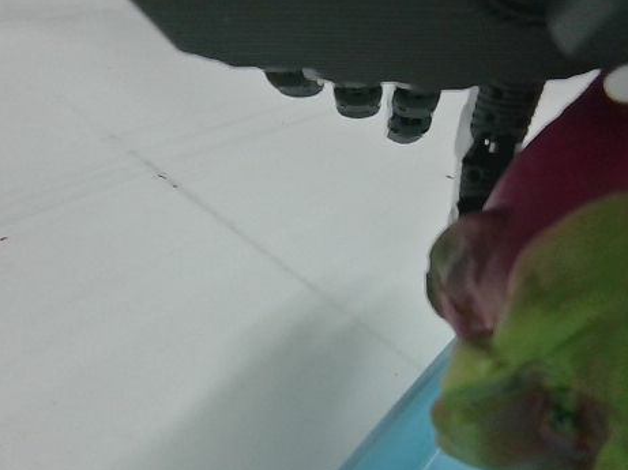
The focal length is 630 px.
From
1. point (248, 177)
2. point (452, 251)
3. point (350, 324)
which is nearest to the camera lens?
point (452, 251)

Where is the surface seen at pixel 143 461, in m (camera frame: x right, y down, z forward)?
(-0.077, 0.103, 0.293)

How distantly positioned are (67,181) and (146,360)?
16.5 cm

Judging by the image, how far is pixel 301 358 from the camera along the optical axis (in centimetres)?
35.6

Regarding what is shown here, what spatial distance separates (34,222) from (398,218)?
251 mm

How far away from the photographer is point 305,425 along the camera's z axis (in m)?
0.322

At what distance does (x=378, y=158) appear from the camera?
545mm

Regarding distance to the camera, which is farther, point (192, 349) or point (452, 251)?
point (192, 349)

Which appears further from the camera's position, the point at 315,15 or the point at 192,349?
the point at 192,349

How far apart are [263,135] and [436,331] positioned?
0.783 ft

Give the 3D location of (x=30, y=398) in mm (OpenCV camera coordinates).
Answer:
(-134, 78, 307)

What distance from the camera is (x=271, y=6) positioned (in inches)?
3.28

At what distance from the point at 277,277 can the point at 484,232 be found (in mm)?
299

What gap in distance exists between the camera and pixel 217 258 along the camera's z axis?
0.407 metres

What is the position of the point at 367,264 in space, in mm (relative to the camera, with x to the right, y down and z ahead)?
(37, 21, 431)

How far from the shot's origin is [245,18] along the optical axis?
8.5cm

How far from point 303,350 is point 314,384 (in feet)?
0.078

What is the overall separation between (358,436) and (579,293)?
251 millimetres

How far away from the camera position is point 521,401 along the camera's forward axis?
104 millimetres

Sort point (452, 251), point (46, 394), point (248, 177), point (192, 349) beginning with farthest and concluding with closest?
point (248, 177), point (192, 349), point (46, 394), point (452, 251)

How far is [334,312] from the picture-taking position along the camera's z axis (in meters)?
0.389

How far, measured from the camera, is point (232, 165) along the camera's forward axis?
0.494m

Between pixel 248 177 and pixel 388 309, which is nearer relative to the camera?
pixel 388 309
